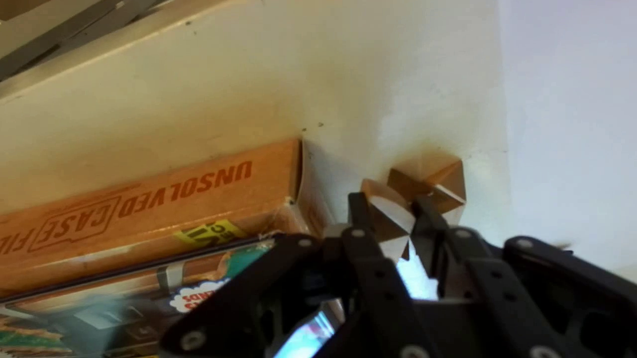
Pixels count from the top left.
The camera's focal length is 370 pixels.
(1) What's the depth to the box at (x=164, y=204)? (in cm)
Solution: Depth: 18.6 centimetres.
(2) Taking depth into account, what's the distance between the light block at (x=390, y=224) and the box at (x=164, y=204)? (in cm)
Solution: About 11.4 centimetres apart.
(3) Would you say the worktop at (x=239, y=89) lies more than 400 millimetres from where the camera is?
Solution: no
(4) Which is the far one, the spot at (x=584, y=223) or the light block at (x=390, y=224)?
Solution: My answer is the spot at (x=584, y=223).
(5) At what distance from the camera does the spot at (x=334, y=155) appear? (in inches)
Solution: Roughly 8.3 inches.
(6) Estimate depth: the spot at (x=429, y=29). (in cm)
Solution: I'd estimate 16.5 centimetres.
